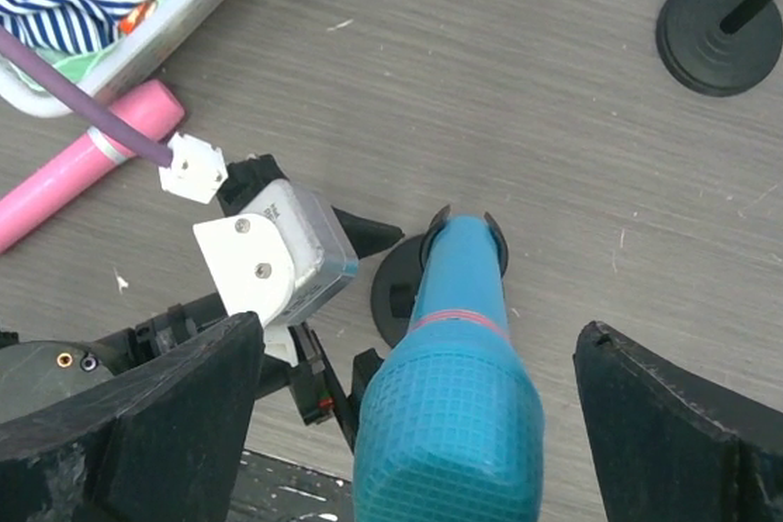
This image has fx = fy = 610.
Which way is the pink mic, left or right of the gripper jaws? Left
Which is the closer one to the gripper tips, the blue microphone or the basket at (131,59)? The blue microphone
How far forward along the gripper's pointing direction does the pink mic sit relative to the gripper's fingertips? 32.6 centimetres
